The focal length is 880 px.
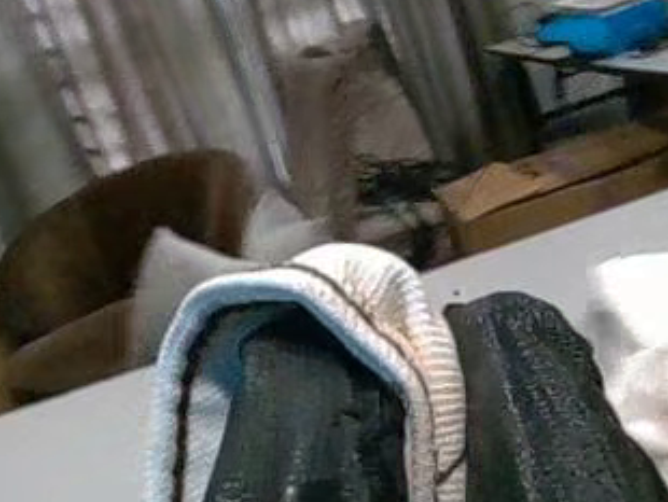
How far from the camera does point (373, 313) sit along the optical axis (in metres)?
0.080

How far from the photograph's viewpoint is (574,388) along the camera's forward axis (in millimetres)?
74

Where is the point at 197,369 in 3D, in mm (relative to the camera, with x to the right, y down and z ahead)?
(-13, 11, 82)

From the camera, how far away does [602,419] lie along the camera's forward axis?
0.236 feet

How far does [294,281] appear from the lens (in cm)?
7.7

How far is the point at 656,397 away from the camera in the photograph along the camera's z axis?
0.393m

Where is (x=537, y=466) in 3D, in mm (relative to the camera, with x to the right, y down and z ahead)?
(15, 16, 66)

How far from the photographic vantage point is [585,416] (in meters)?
0.071

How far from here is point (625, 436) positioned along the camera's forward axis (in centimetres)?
7.2

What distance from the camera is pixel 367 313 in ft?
0.258

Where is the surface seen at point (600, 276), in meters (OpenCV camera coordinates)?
(0.172, 0.017, 0.562)

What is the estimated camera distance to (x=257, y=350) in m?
0.076
